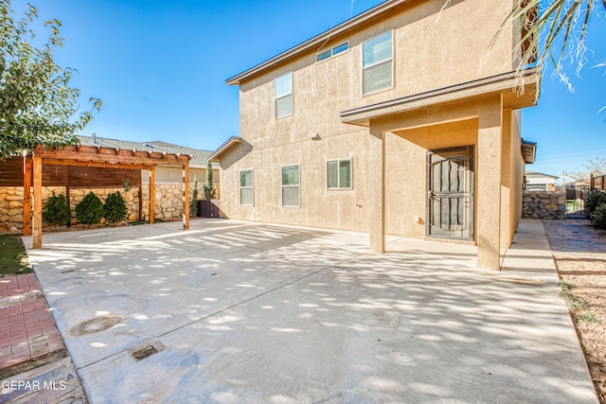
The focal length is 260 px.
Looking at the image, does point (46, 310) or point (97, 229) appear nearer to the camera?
point (46, 310)

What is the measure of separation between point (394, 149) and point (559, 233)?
602 centimetres

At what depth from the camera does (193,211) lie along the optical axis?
1441cm

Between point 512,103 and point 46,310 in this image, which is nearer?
point 46,310

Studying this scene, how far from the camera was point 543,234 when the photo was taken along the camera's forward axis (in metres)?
7.92

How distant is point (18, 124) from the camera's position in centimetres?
465

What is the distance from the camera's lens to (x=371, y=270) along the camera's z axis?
4551 millimetres

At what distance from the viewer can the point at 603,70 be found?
2.32 metres

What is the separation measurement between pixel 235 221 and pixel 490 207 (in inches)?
383

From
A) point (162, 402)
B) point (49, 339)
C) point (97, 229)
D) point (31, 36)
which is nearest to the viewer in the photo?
point (162, 402)

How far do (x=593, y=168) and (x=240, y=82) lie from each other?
31739 millimetres

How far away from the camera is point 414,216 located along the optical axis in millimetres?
7062

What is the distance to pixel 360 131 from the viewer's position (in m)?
7.90

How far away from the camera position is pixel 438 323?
2.69 meters

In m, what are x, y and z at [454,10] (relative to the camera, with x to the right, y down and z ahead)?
(3.04, -3.85, 5.28)

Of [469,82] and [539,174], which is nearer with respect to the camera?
[469,82]

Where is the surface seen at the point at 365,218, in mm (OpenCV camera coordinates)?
(1906, 487, 7945)

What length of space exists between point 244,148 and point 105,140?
16.1m

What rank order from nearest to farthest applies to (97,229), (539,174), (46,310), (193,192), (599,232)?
1. (46,310)
2. (599,232)
3. (97,229)
4. (193,192)
5. (539,174)

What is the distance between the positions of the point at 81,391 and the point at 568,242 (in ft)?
31.6

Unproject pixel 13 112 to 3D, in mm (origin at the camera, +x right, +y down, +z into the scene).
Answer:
(-4481, -1393, 4066)

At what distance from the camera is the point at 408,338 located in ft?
7.99

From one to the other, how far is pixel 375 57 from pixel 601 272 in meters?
6.41
